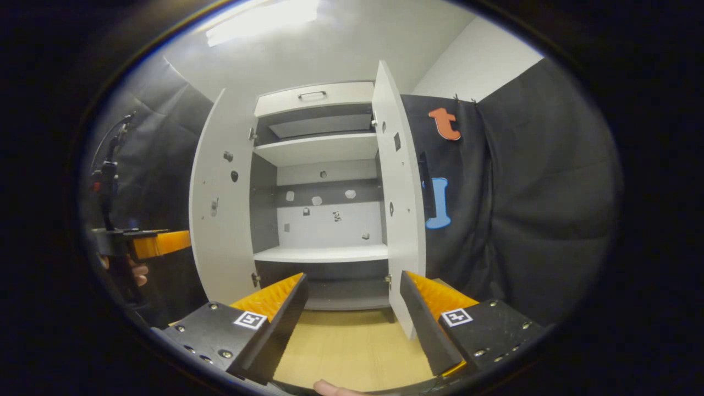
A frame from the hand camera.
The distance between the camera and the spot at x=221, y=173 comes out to 369 millimetres.
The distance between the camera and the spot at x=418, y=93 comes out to 1725 millimetres.
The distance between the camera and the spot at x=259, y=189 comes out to 625 millimetres.
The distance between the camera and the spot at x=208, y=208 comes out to 314 millimetres.
